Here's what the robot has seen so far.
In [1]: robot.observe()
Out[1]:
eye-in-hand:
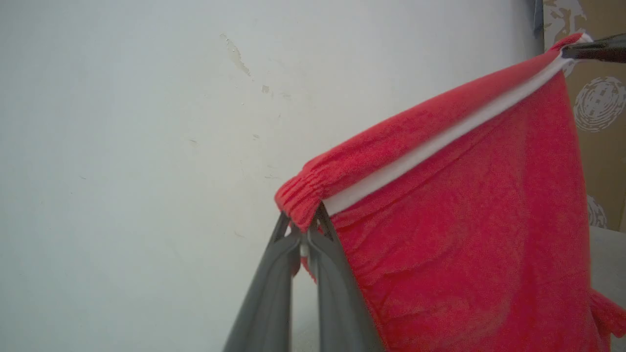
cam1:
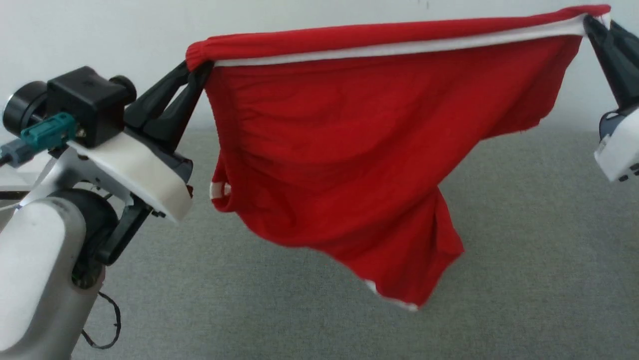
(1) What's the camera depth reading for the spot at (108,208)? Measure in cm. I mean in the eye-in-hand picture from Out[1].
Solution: 42.9
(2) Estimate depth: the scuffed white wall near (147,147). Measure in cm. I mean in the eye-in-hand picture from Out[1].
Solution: 43.6
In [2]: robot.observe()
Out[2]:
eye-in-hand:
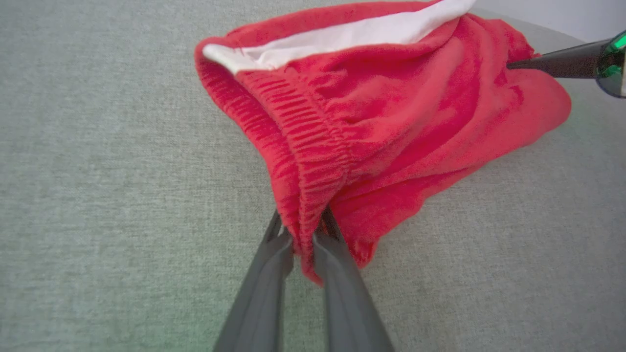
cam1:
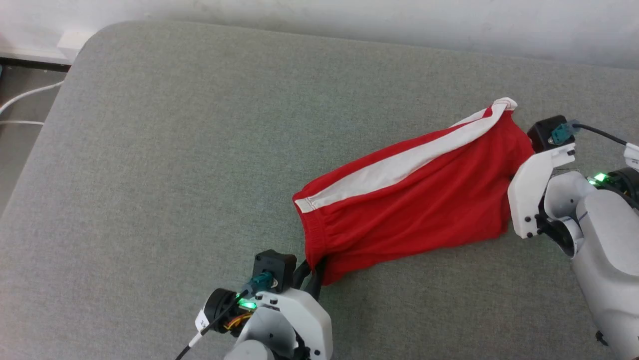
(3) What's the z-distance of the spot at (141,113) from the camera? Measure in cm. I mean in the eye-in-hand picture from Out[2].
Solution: 12.5
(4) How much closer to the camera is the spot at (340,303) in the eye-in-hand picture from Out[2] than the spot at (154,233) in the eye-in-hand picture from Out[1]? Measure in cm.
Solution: 40.7
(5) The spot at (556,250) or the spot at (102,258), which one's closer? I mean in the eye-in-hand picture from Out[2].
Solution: spot at (102,258)
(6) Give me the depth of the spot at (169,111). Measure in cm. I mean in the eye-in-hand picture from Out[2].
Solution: 12.9
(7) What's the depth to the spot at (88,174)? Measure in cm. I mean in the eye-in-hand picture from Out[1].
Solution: 40.7
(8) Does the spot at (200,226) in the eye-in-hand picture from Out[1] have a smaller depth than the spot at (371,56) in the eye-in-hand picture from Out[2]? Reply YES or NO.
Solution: NO
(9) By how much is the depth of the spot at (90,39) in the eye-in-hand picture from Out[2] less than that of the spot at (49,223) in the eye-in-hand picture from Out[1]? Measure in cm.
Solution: 25.4
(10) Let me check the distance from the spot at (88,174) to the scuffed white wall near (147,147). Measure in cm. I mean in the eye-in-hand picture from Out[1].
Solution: 10.6
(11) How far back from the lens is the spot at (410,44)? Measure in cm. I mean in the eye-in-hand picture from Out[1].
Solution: 58.1
